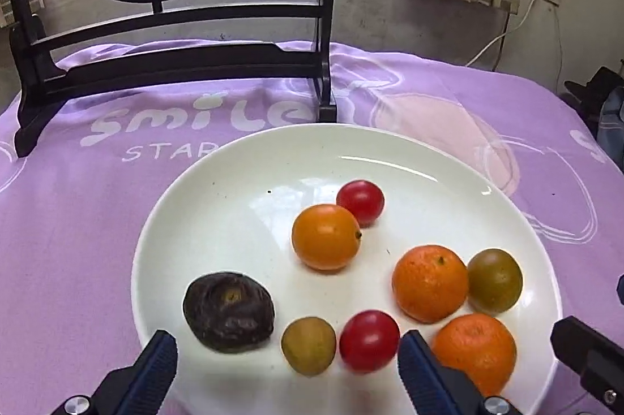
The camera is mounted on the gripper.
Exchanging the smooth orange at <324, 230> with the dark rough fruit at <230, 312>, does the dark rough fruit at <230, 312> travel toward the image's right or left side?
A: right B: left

A

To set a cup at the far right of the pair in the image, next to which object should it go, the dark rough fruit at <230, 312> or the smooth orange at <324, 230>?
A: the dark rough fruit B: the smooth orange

B

